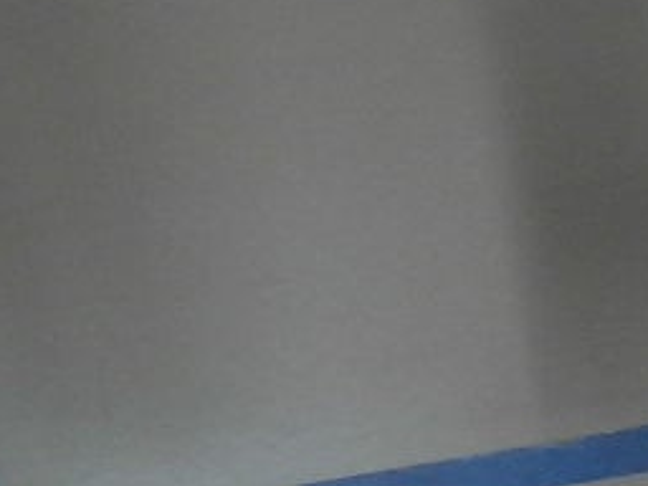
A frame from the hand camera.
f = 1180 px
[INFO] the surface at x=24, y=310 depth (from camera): 9.6 in
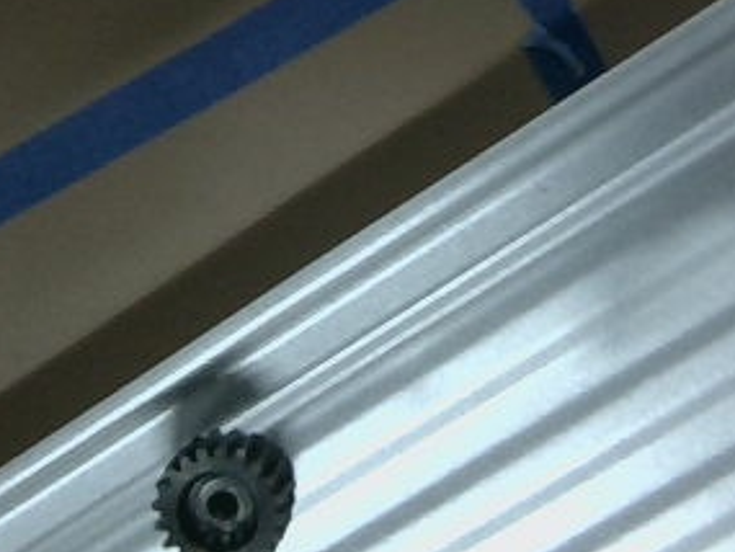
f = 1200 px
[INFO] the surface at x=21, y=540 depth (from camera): 8.1 in
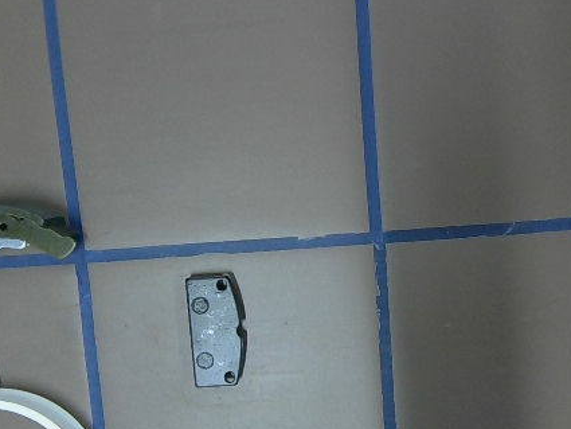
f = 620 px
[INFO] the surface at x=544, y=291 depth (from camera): 18.7 in
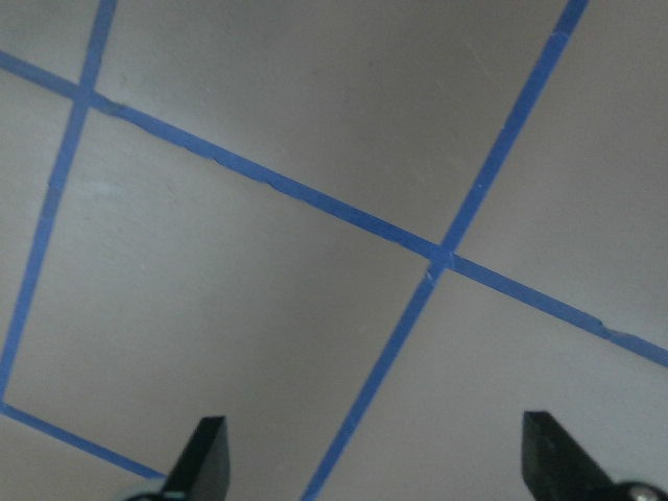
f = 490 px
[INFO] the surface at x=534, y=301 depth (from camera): 11.7 in
